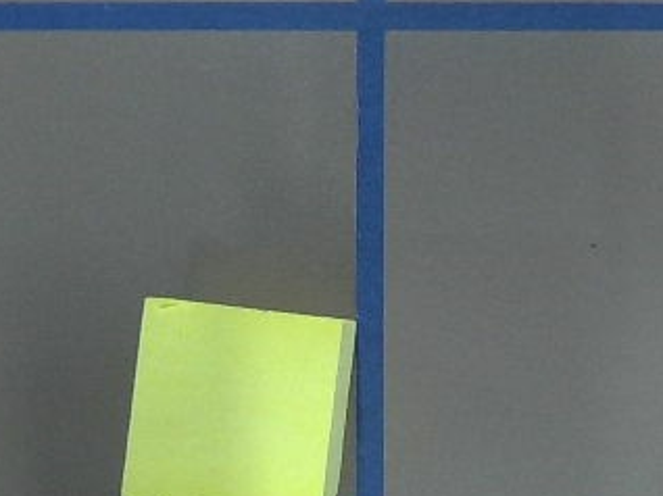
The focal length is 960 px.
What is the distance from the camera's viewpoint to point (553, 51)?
351 mm

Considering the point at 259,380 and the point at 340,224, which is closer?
the point at 259,380

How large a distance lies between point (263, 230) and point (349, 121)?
0.050m

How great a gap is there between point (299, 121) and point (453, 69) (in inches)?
2.34

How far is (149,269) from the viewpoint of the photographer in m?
0.360

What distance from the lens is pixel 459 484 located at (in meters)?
0.342

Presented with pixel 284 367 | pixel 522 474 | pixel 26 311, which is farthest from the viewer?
pixel 26 311

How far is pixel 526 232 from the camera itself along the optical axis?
34.7cm

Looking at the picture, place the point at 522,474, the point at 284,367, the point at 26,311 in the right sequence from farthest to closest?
the point at 26,311
the point at 522,474
the point at 284,367

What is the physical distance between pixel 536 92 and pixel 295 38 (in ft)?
0.296

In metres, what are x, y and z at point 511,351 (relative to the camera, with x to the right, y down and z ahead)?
(0.066, 0.037, 0.344)

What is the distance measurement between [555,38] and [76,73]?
175mm

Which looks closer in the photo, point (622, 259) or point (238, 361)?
point (238, 361)

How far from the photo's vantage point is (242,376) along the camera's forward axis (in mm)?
292

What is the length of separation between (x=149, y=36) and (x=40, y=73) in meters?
0.042

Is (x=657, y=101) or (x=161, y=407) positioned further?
(x=657, y=101)

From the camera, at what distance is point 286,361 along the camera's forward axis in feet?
0.955

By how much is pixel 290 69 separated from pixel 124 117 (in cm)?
6.3

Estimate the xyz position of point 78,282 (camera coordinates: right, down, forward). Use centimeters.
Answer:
(-9.1, 1.3, 36.2)

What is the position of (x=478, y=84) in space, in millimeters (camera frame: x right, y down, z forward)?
(54, -60, 353)

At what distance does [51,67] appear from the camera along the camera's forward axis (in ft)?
1.209

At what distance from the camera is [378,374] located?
13.72 inches

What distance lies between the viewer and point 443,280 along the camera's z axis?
349 millimetres
